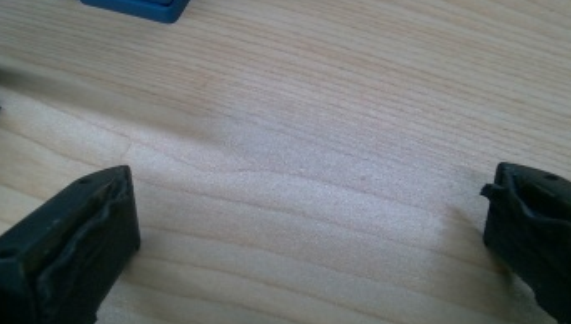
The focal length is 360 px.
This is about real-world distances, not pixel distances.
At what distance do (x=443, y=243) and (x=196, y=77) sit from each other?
0.297 feet

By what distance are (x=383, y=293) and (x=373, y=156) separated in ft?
0.13

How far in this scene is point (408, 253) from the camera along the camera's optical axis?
98 millimetres

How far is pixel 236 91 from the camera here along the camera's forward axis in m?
0.12

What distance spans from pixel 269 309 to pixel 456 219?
0.186ft

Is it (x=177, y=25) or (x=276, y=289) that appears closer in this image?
(x=276, y=289)

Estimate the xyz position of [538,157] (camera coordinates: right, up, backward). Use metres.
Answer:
(0.077, 0.001, -0.111)

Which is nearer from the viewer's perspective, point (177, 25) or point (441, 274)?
point (441, 274)

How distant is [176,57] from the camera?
12.4cm

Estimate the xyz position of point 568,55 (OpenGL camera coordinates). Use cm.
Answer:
(10.1, 3.8, -12.9)

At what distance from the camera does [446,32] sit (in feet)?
0.43

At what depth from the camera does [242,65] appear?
0.404 ft

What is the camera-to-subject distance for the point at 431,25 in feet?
0.44

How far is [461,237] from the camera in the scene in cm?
10.0

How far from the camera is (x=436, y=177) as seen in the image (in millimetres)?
107

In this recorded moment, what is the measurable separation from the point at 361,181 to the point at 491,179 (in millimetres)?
39

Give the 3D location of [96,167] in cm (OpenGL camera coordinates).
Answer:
(-5.6, -0.2, -10.5)

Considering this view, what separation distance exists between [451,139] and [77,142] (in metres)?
0.12

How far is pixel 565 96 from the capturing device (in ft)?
0.40

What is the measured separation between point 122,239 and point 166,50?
7.4 cm
